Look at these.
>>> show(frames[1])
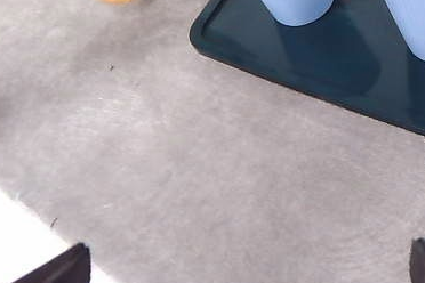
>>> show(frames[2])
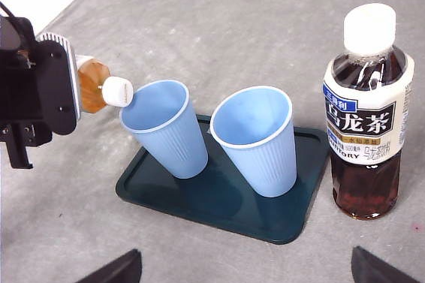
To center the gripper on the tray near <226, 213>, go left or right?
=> left
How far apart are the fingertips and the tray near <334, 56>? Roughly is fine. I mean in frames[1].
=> 12 inches
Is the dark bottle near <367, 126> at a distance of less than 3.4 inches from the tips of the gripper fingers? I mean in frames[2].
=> no
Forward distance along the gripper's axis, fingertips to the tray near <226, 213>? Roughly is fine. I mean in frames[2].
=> 10 inches
